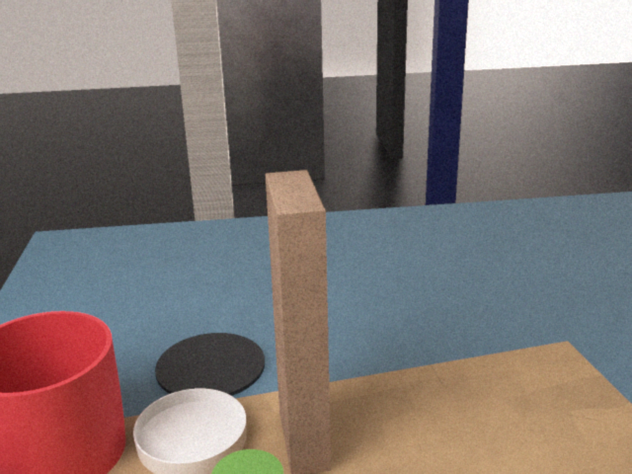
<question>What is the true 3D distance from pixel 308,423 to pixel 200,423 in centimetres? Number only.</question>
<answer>10.7</answer>
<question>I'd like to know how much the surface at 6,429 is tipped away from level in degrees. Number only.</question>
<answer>89</answer>
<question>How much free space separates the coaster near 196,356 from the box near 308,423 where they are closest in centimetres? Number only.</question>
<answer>4.5</answer>
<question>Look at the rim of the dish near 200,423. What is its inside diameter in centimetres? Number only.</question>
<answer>8.0</answer>
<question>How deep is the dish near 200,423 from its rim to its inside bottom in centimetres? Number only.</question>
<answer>1.1</answer>
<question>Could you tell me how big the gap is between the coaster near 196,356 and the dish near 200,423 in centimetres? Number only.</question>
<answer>0.6</answer>
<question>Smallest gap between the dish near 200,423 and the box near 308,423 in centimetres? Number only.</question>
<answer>2.7</answer>
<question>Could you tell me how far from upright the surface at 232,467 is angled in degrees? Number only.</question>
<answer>90</answer>
